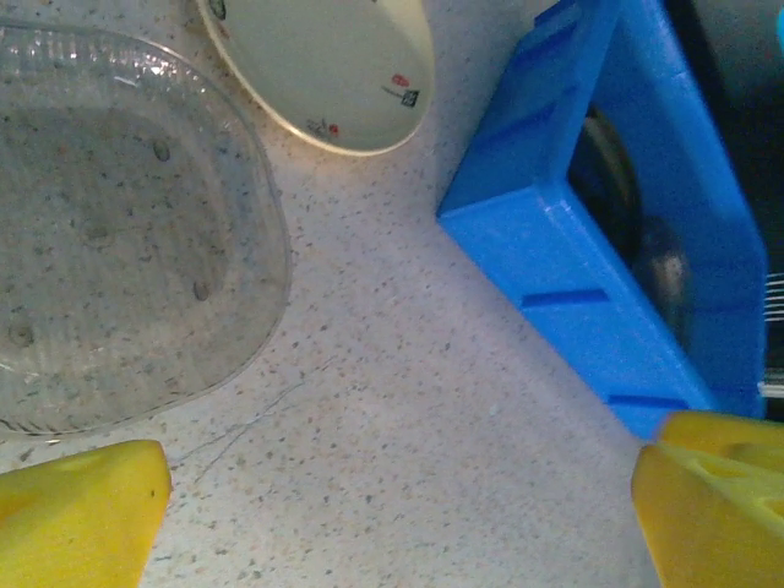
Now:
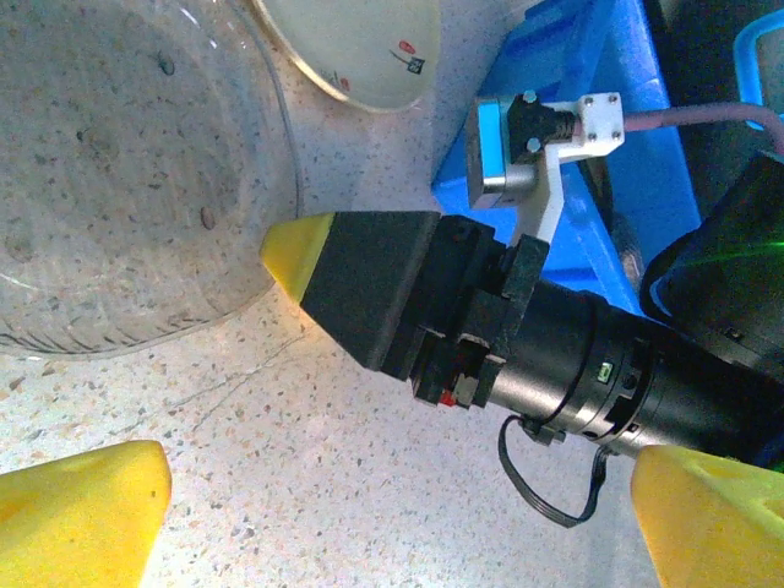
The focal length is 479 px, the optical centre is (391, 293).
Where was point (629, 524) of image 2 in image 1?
hidden
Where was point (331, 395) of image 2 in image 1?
[335, 435]
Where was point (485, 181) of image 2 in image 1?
moved
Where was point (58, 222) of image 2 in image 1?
[57, 305]
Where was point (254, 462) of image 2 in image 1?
[257, 507]
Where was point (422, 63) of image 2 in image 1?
[416, 94]
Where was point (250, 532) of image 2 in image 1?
[257, 574]
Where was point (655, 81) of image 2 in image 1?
[682, 75]
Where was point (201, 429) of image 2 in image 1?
[203, 481]
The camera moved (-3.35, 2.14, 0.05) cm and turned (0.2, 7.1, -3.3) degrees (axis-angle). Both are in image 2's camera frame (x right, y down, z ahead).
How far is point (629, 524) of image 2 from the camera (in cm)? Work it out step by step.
In image 1: hidden, so can't triangulate
Estimated depth ≈ 57.7 cm
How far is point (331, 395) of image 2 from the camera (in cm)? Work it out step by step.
In image 1: (335, 435)
Lens distortion: small
Corrected for the turn = (335, 435) rotated by (-0.2, -7.1, 3.3) degrees = (265, 435)
Disparity in x = 265 − 331 = -66 px
Pixels from centre = 265 − 391 = -126 px
Depth = (focal length × move right − pixels from centre × move ahead) / disparity = (479 × (-3.35) − (-126) × 0.05) / (-66) = (-1604.65 − (-6.3)) / (-66) = -1598.35 / (-66) = 24.2 cm
